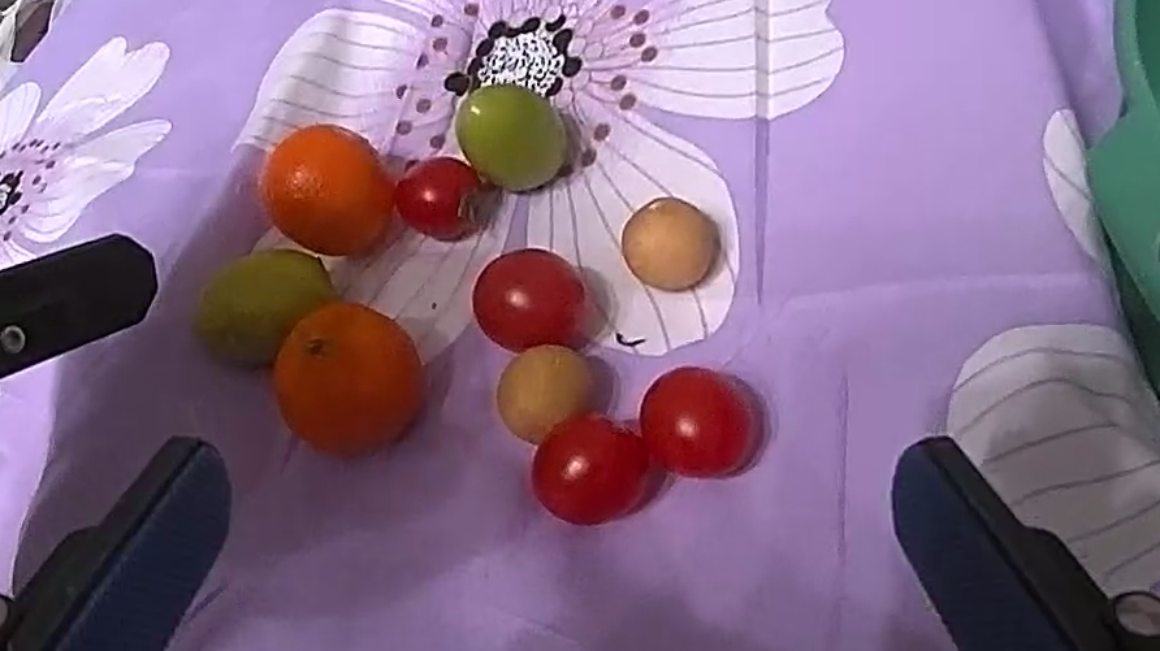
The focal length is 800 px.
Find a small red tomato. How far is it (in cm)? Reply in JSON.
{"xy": [592, 468], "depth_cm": 17.9}
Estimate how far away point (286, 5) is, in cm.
38.7
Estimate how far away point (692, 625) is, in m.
0.156
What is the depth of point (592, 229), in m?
0.255
